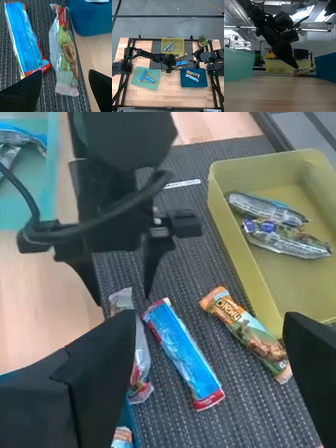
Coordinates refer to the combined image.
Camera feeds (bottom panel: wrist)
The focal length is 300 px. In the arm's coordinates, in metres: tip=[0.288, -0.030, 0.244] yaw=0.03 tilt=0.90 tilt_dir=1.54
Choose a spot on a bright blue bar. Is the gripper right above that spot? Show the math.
Bright blue bar: at (183, 352)
Where the gripper would land: (170, 413)
Offset right in the image ≈ 0.012 m
Offset up in the image ≈ 0.061 m
Image right, in the arm's axes = (cos(yaw), sin(yaw)) = (cos(0.03), sin(0.03)) = (1.000, 0.030)
Image up, in the arm's axes = (-sin(yaw), cos(yaw)) = (-0.030, 1.000)
Move = offset right * image right + offset up * image up = 0.012 * (1.000, 0.030) + 0.061 * (-0.030, 1.000) = (0.010, 0.061) m
Goal = tip + move = (0.288, -0.030) + (0.010, 0.061) = (0.298, 0.031) m
Distance to move = sqrt(0.010^2 + 0.061^2) = 0.062 m
Lined up (within 0.02 m)? 0.062 >= 0.02, so no
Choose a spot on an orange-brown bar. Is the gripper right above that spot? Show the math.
Orange-brown bar: at (245, 331)
Where the gripper would land: (170, 413)
Offset right in the image ≈ 0.086 m
Offset up in the image ≈ 0.087 m
Image right, in the arm's axes = (cos(yaw), sin(yaw)) = (cos(0.03), sin(0.03)) = (1.000, 0.030)
Image up, in the arm's axes = (-sin(yaw), cos(yaw)) = (-0.030, 1.000)
Move = offset right * image right + offset up * image up = 0.086 * (1.000, 0.030) + 0.087 * (-0.030, 1.000) = (0.083, 0.090) m
Goal = tip + move = (0.288, -0.030) + (0.083, 0.090) = (0.371, 0.060) m
Distance to move = sqrt(0.083^2 + 0.090^2) = 0.122 m
Lined up (within 0.02 m)? 0.122 >= 0.02, so no
